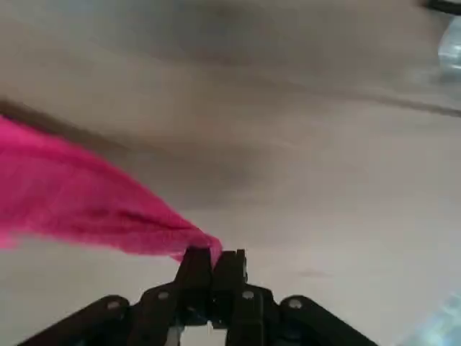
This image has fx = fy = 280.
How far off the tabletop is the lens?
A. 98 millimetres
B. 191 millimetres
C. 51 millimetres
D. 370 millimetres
B. 191 millimetres

